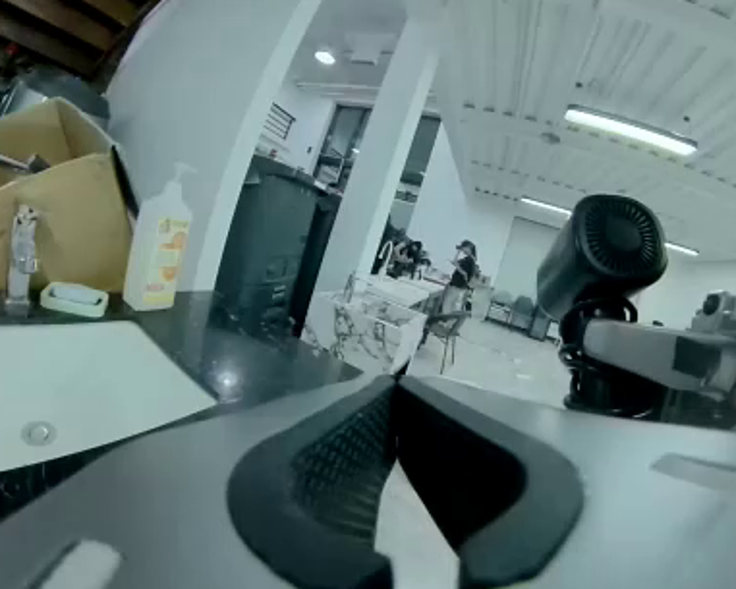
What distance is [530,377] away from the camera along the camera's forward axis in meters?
3.342

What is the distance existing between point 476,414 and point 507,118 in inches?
137.86

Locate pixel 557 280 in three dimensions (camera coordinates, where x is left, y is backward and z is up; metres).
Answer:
(-0.138, -0.188, 0.006)

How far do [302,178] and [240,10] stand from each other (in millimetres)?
855

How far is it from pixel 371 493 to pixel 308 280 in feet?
5.988

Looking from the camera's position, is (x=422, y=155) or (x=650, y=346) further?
(x=422, y=155)

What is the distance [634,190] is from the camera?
285.7 cm

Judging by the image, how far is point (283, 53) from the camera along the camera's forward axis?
845 millimetres

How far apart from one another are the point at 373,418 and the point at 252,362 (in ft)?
1.664

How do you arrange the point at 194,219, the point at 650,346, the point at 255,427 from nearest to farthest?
the point at 255,427 < the point at 650,346 < the point at 194,219

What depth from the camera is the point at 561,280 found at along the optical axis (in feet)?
0.601

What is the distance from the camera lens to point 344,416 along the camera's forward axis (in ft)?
0.277

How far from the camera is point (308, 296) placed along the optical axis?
6.255ft

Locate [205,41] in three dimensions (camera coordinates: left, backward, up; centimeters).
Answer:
(81.0, -97.0, 113.5)

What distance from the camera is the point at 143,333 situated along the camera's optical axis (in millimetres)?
483

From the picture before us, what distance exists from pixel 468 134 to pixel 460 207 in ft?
3.850

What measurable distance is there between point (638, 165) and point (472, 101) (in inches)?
84.60

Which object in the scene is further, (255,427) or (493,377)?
(493,377)

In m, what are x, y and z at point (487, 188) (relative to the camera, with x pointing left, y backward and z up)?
(-1.720, -3.760, 1.500)

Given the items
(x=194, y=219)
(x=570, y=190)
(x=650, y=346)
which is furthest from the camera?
(x=570, y=190)

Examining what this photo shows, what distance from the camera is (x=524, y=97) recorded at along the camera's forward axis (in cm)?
216.0

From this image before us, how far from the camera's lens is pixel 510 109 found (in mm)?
2443
